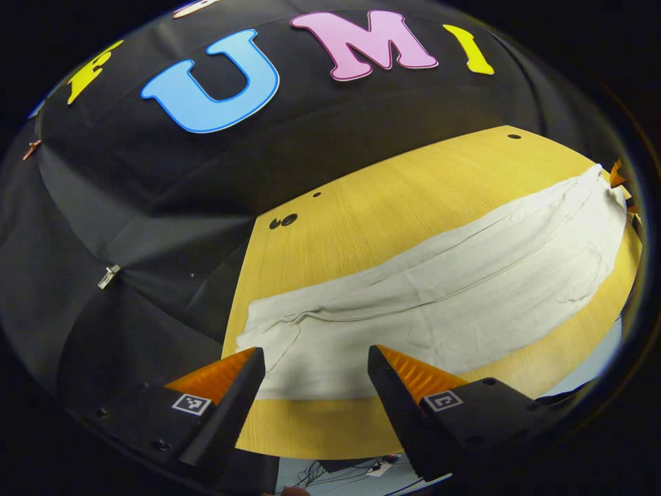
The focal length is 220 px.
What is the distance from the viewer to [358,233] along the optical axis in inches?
17.17

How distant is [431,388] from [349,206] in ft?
1.588

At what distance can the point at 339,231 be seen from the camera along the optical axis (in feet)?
1.533

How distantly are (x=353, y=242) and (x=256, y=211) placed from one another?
1.278 feet

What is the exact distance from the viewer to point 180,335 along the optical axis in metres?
0.492

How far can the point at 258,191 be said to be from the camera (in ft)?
2.002

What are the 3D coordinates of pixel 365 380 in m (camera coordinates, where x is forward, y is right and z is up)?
(0.214, 0.045, -0.176)

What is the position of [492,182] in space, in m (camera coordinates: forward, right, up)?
(0.375, 0.367, 0.167)

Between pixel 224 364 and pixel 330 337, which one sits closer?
pixel 224 364

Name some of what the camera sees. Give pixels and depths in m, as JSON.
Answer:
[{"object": "yellow wooden tabletop", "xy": [368, 200], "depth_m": 0.507}, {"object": "white trousers", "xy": [424, 296], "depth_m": 0.265}]

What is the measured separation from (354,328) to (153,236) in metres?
0.660

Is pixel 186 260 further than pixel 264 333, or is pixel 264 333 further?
pixel 186 260

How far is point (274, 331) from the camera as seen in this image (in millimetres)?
317

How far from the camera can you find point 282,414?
0.681 feet

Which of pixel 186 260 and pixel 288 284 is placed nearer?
pixel 288 284

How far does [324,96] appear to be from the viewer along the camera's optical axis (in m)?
0.450

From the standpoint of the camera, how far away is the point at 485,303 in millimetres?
221

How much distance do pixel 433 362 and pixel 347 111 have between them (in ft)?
2.123
